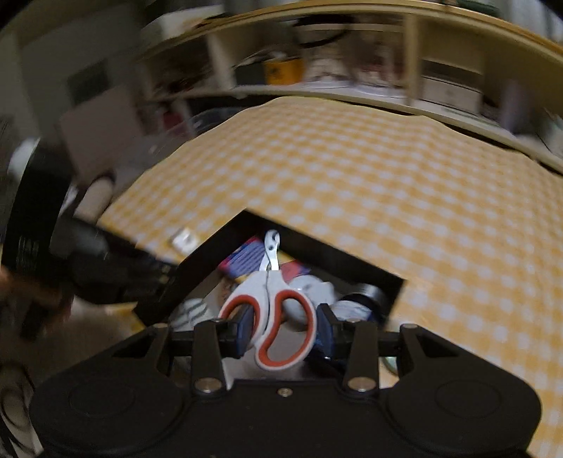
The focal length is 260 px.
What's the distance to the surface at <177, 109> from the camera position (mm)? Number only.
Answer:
1126
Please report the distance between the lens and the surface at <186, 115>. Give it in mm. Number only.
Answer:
1117
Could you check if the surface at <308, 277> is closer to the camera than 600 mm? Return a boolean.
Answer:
True
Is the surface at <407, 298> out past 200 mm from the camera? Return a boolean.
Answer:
True
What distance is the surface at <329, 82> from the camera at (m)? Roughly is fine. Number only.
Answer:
0.70
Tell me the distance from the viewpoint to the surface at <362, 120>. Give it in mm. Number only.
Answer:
550
